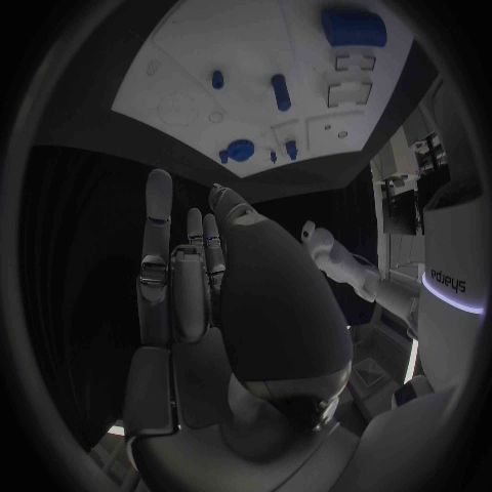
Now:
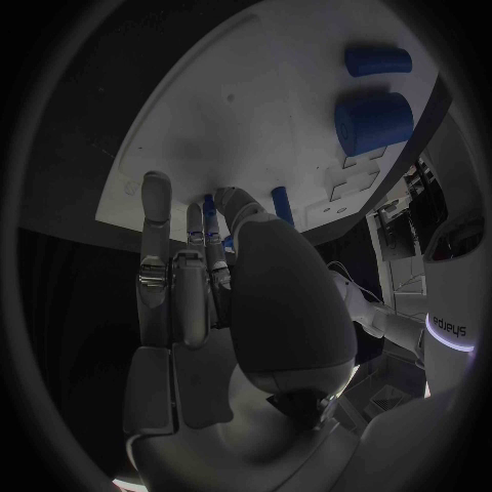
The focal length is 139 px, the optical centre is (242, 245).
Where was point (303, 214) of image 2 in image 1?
[305, 128]
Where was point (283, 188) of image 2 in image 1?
[282, 77]
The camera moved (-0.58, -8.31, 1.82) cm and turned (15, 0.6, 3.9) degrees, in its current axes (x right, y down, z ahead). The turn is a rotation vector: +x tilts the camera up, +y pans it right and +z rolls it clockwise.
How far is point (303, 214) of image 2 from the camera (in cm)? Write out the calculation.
Same point in image 1: (305, 128)
Lens distortion: too large to triangulate
Depth by eye ≈ 24.7 cm
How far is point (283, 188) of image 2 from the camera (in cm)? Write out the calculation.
Same point in image 1: (282, 77)
Lens distortion: too large to triangulate
Depth by eye ≈ 13.7 cm
